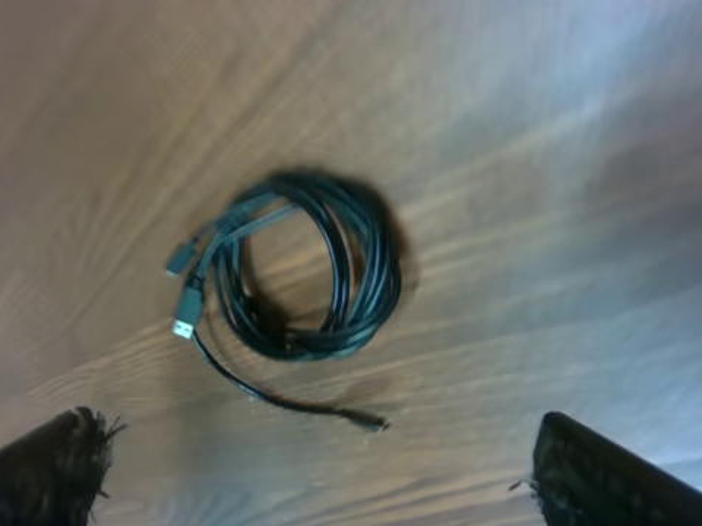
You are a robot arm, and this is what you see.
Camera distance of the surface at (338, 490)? ~34.4 centimeters.
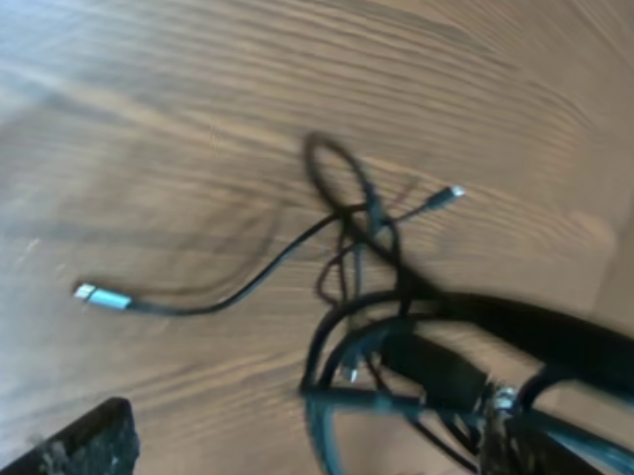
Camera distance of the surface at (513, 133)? ~54.4 centimeters.
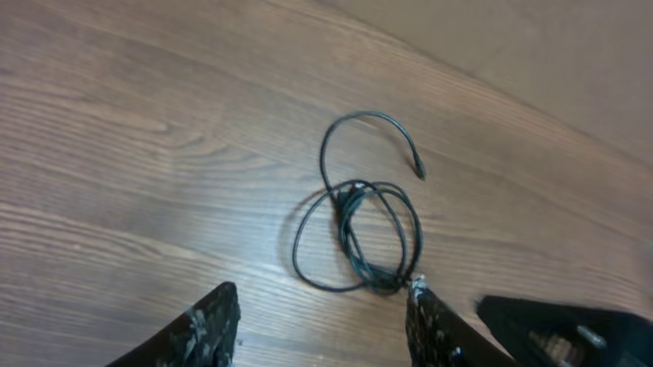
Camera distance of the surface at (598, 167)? ~63.1 centimeters.
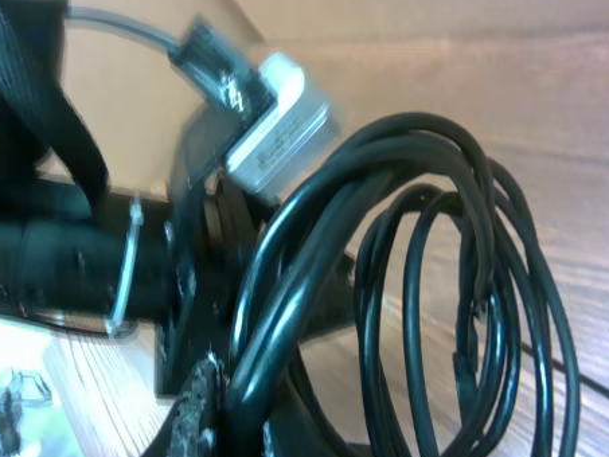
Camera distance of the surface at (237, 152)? ~14.9 centimeters.
